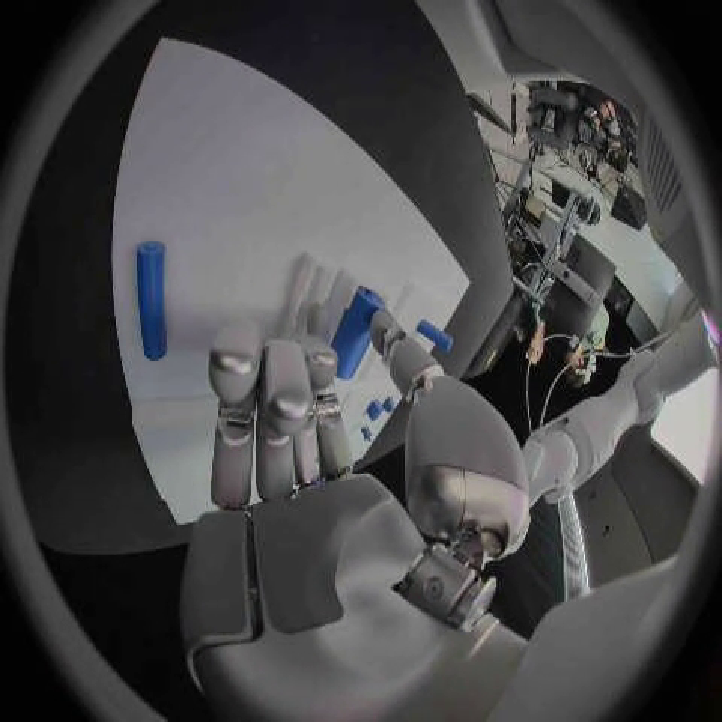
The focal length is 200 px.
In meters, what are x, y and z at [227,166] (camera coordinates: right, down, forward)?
(-0.060, -0.073, 0.067)

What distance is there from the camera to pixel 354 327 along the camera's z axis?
0.142m

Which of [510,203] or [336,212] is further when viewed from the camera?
[510,203]

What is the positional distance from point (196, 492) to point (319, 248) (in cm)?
25.4

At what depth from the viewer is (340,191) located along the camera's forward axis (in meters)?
0.106

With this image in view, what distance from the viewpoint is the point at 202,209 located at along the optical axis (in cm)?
7.0

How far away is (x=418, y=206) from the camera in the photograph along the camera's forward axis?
0.150 m

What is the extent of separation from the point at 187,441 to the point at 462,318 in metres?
0.434

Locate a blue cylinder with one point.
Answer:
(151, 298)

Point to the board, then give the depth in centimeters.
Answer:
[271,197], 8.7 centimeters

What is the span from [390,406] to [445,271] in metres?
0.182

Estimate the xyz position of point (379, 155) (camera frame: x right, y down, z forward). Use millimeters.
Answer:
(16, -108, 107)

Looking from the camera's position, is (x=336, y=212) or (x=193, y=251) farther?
(x=336, y=212)

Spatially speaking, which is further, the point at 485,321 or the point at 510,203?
the point at 510,203

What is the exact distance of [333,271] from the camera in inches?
5.36

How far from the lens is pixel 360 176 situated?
0.107 m

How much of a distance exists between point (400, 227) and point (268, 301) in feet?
0.363

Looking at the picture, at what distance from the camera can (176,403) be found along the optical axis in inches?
4.45

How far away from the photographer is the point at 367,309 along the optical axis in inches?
5.38
